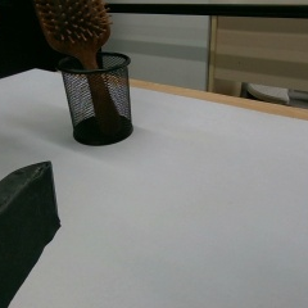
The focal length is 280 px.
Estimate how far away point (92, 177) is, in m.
0.301
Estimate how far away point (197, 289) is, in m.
0.188
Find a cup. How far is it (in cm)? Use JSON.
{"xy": [96, 99], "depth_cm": 32.8}
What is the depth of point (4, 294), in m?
0.064
